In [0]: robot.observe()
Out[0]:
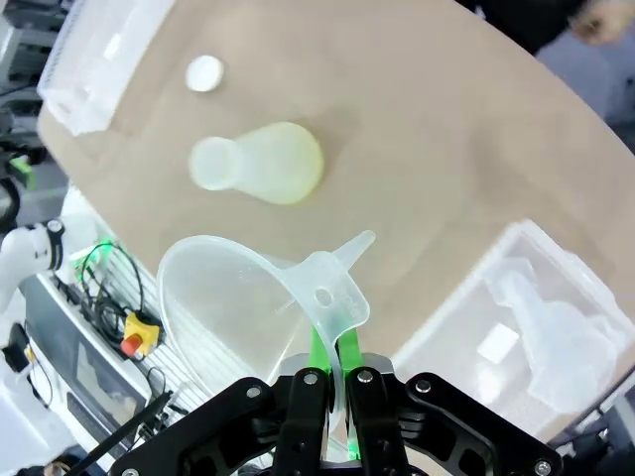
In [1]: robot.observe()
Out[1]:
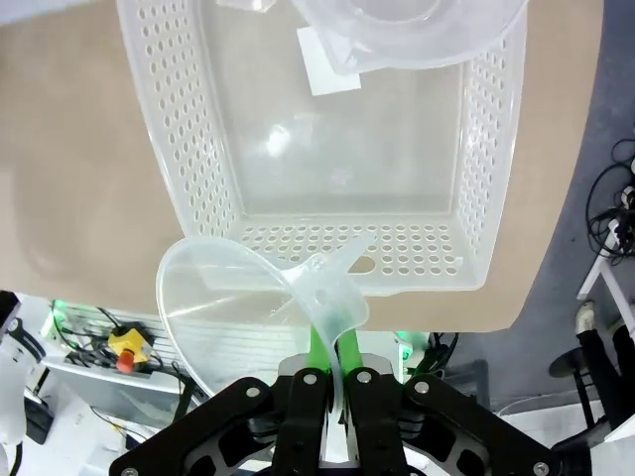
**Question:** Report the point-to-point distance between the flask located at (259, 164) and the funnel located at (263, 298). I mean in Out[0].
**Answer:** 196 millimetres

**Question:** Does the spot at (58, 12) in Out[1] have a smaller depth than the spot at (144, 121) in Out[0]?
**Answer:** yes

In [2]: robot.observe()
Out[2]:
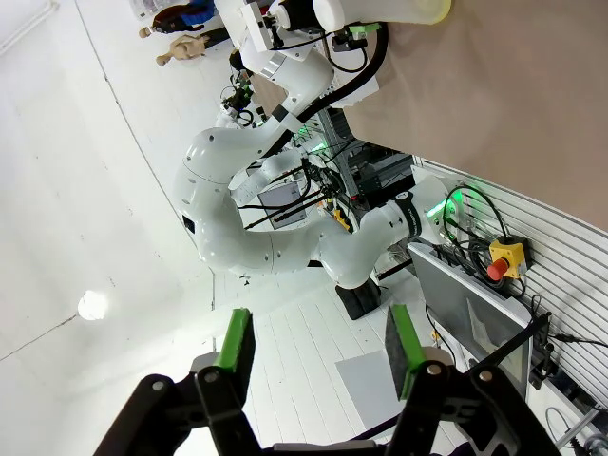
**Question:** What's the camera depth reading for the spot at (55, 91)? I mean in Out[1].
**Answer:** 256 millimetres

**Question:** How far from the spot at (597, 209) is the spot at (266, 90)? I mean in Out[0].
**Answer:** 456 millimetres

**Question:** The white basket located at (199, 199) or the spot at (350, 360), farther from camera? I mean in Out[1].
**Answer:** the white basket located at (199, 199)

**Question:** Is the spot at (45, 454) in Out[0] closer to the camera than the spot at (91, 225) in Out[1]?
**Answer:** no

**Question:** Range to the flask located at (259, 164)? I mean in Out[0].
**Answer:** 333 millimetres

